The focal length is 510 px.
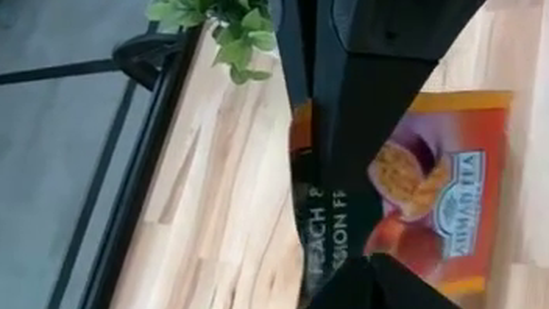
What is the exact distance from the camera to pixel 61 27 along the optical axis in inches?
113.35

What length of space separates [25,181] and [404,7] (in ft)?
8.842

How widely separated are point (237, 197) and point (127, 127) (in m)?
1.869

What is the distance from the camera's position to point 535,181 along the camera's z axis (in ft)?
1.003

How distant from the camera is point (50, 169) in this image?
7.967 ft

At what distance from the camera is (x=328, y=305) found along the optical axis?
3.08 inches

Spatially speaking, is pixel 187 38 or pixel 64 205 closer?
pixel 187 38

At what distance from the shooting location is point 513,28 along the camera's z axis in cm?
35.9

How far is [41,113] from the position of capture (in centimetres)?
267.7

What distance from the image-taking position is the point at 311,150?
114mm

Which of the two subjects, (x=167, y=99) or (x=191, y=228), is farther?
(x=167, y=99)

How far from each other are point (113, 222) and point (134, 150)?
0.077 metres

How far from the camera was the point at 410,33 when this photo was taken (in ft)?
0.320

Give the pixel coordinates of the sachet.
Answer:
(440, 197)

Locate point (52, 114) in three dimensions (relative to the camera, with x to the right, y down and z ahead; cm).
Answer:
(-108.1, -18.9, 261.7)

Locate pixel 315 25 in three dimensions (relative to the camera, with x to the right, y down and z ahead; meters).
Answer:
(0.009, -0.027, 0.111)

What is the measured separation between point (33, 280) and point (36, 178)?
0.513m

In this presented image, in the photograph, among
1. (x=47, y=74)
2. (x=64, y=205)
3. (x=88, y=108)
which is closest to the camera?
(x=64, y=205)
